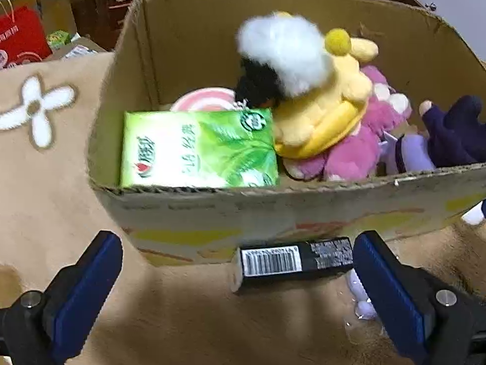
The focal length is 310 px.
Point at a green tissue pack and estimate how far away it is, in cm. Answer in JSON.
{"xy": [197, 148], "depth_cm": 13.7}
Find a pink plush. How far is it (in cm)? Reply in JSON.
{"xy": [360, 137], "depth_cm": 20.3}
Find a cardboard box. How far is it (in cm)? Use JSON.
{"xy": [292, 207], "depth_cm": 11.9}
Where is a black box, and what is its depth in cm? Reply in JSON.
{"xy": [292, 262], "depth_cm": 15.0}
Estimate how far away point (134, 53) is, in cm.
16.7
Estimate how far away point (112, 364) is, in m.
0.144
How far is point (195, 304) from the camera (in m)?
0.173
